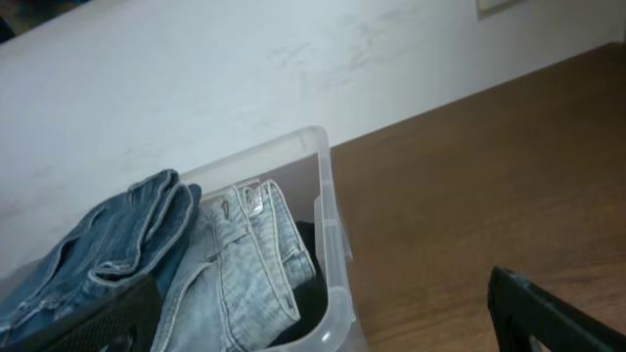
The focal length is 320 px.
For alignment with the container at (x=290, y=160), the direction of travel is left.
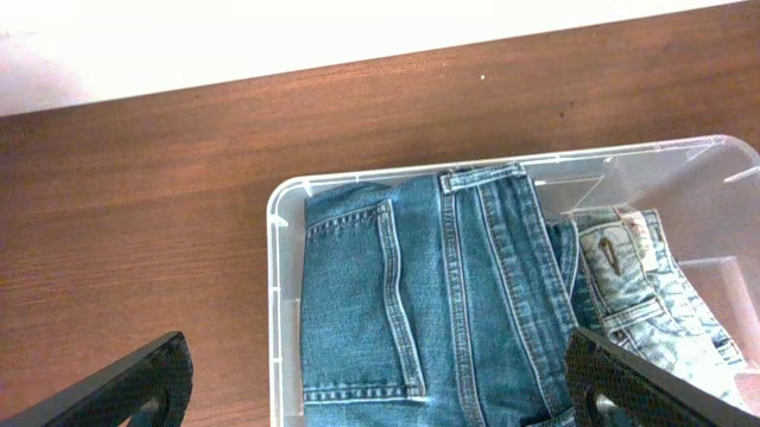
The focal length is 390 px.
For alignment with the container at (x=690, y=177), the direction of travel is right.
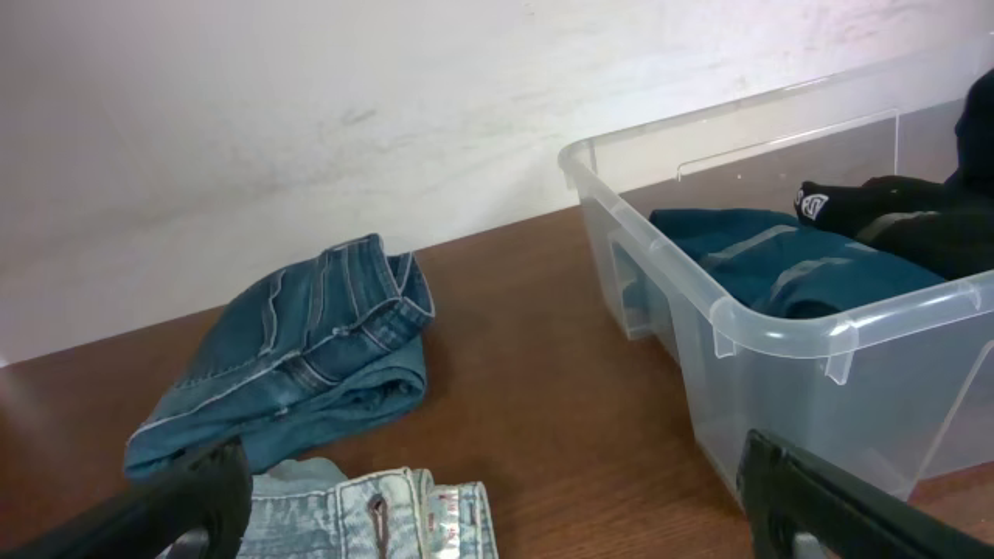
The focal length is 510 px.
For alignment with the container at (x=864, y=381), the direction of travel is right.
